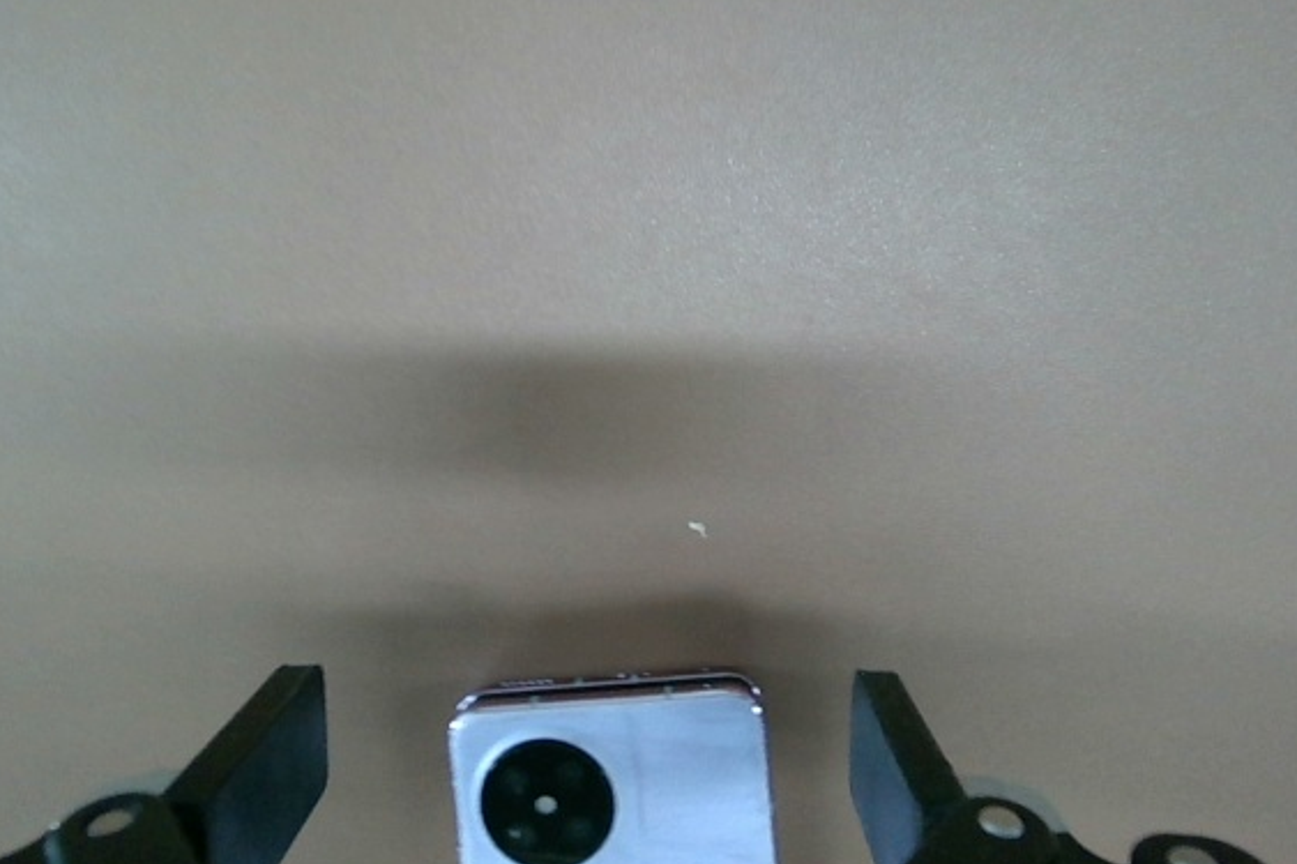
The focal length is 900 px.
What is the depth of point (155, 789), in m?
0.224
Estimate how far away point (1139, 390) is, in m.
0.210
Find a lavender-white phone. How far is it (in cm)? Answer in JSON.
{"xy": [611, 796], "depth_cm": 20.4}
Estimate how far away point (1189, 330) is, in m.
0.209
